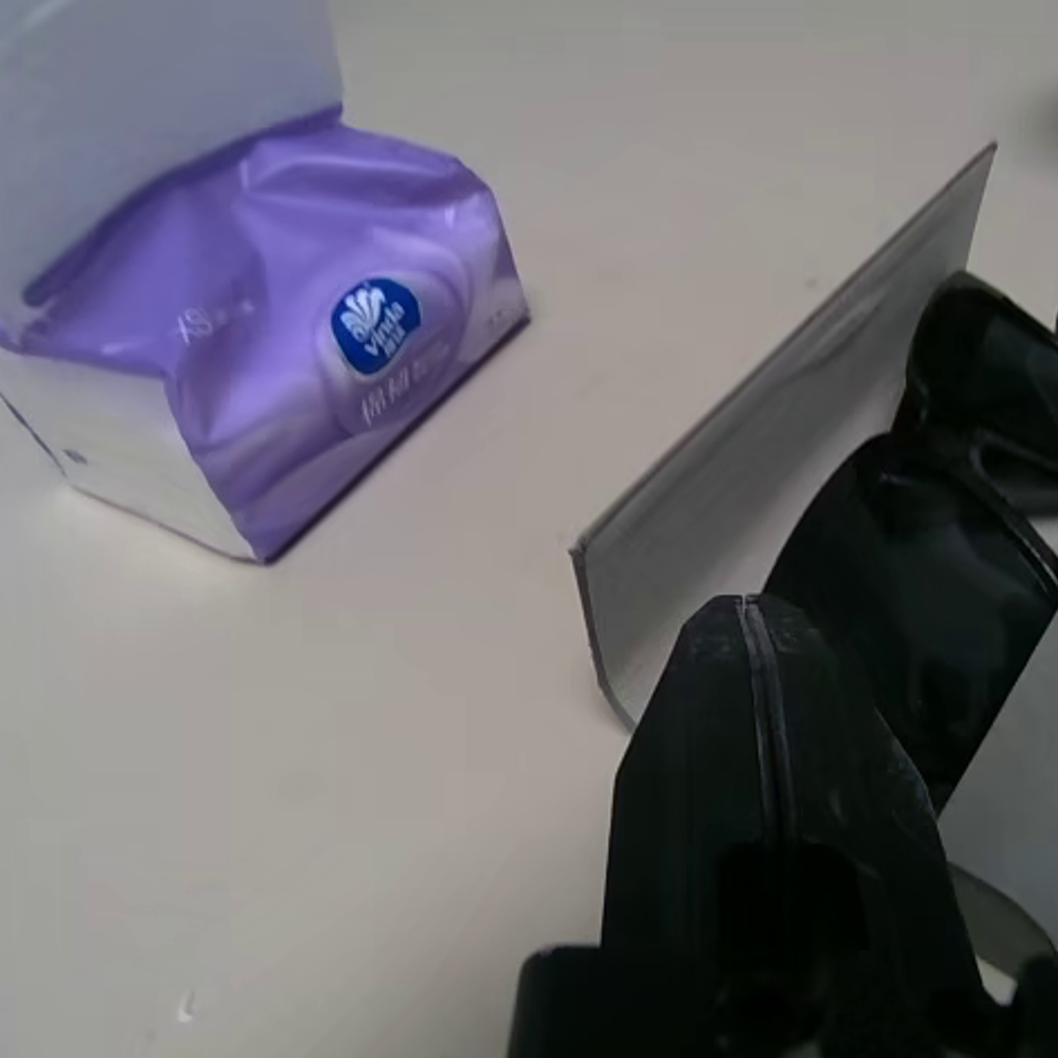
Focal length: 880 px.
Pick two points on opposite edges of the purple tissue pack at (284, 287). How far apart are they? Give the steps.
True size ~ 13.8 cm
Endpoints: (62, 473), (444, 155)
Size in the image = sqrt((444 - 62)**2 + (473 - 155)**2) = 497 px
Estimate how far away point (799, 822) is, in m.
0.072
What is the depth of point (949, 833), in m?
0.117
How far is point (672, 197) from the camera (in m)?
0.327
